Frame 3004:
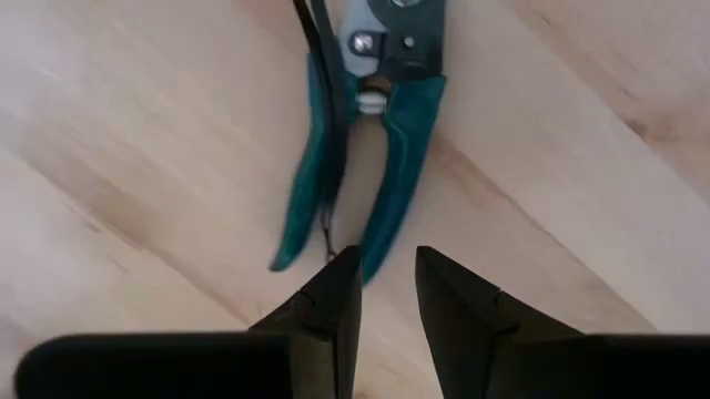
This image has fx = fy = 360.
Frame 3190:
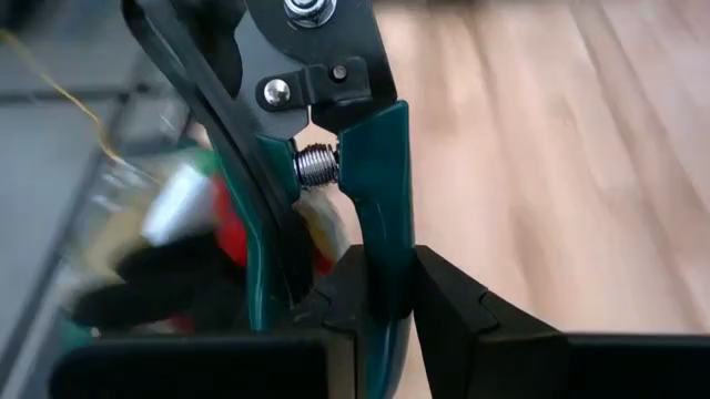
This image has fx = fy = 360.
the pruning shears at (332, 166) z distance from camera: 8.8 cm
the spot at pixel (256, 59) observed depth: 8.0 cm
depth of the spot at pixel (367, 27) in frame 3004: 12.2 cm
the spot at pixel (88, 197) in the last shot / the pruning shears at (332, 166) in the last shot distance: 184.6 cm
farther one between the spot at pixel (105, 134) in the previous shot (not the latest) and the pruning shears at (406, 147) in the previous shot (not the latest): the spot at pixel (105, 134) in the previous shot (not the latest)
